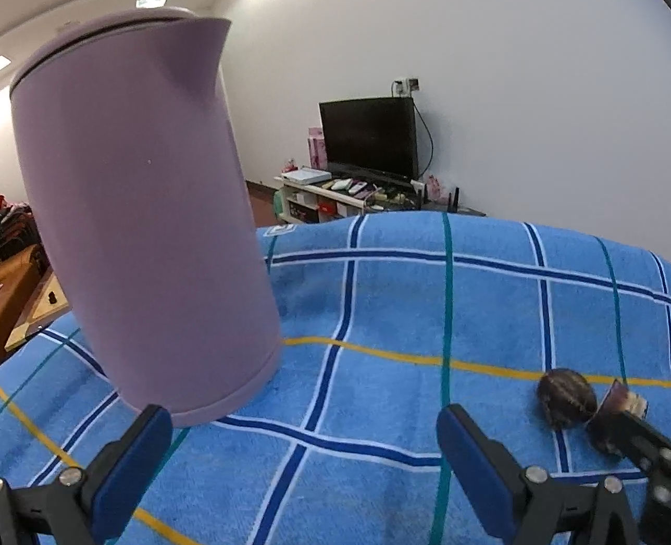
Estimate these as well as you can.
* **the surface at (359, 296) camera depth (inches):** 9.6
* **deeper object, the purple jug @ (141, 211) vs the surface at (351, 268):** surface at (351, 268)
* **real distance the purple jug @ (141, 211) to the surface at (317, 154) (inches):** 89.9
* **the surface at (487, 412) distance from viewpoint (inches):** 6.3
* **spatial distance the surface at (200, 443) to the surface at (359, 296) (inches):** 6.1
* **the surface at (200, 443) range from camera (inches):** 6.1
* **sensor-to-surface at (206, 452) distance (inches):** 5.8
* **the surface at (317, 154) depth (from camera) (inches):** 88.2
